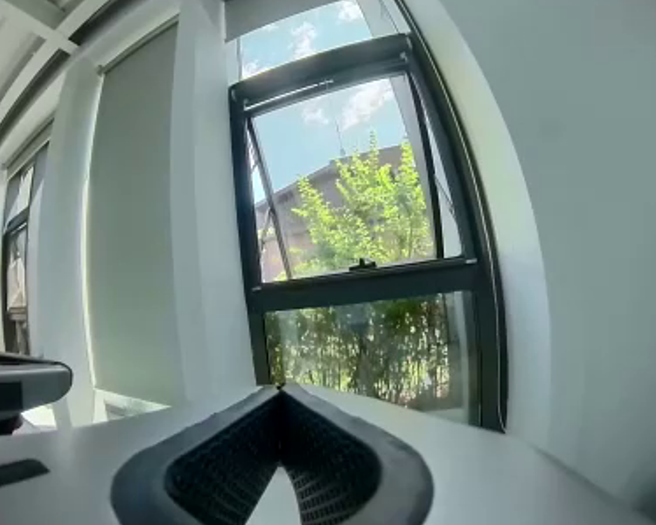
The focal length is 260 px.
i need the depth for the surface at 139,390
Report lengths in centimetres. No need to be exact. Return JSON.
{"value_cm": 89}
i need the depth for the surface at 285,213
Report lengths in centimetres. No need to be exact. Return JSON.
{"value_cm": 111}
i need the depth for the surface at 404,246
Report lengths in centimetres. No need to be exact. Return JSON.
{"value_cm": 106}
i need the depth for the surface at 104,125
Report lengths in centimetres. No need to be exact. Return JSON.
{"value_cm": 100}
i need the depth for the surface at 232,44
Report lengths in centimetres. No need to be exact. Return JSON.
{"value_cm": 100}
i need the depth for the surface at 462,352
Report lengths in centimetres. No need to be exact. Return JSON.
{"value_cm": 93}
